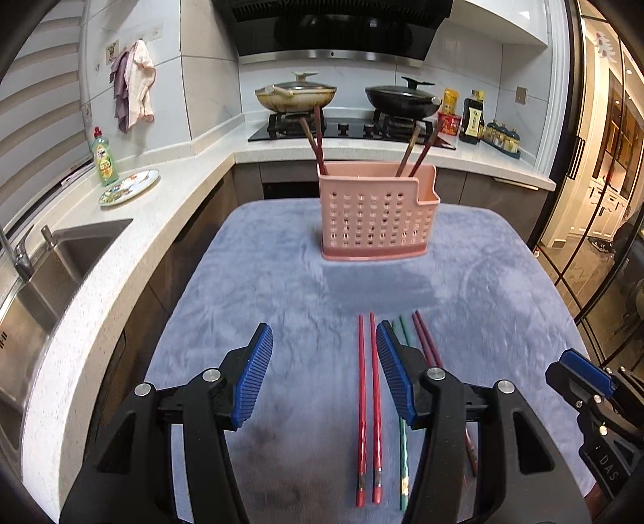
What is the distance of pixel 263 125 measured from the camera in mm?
949

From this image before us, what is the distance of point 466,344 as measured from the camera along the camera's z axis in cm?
27.5

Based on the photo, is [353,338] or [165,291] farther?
[165,291]

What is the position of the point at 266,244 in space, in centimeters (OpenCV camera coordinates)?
(-10.2, -3.0, 44.2)

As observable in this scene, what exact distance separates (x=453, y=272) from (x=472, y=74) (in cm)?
131.7

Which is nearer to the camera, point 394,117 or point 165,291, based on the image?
point 165,291

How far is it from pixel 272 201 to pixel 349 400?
467 millimetres

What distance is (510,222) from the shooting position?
860mm

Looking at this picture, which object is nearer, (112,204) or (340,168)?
(340,168)

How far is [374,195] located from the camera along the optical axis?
0.330 metres

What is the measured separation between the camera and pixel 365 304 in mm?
337

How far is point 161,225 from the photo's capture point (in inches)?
14.87

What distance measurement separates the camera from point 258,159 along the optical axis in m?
0.708

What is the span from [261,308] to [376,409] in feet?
0.664

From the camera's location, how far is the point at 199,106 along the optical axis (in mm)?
656

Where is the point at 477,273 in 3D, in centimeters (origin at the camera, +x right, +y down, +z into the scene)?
(26.8, 2.1, 37.0)

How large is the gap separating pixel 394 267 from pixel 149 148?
87.4 centimetres

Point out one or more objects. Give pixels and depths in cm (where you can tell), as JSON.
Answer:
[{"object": "grey-blue cloth", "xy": [282, 282], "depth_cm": 37.1}, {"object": "white counter", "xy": [121, 242], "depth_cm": 34.3}, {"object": "sink", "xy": [48, 266]}, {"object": "patterned plate", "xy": [129, 188], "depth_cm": 50.9}, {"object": "pink perforated utensil holder", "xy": [374, 212], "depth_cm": 34.8}, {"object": "dish-soap bottle", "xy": [106, 159]}]
